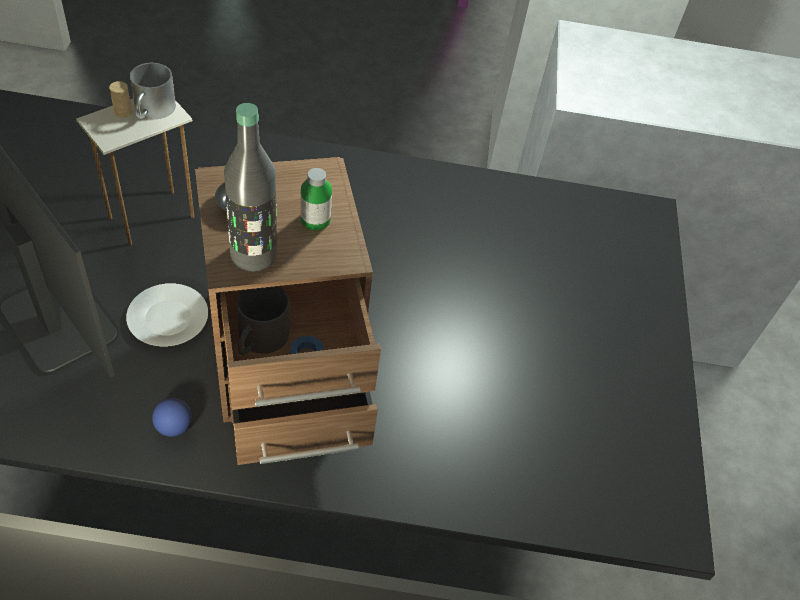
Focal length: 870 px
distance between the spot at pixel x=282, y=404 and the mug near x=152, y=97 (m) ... 0.7
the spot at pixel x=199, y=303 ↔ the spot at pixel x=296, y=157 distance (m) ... 0.5
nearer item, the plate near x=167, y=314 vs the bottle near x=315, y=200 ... bottle
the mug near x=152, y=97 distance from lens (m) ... 1.8
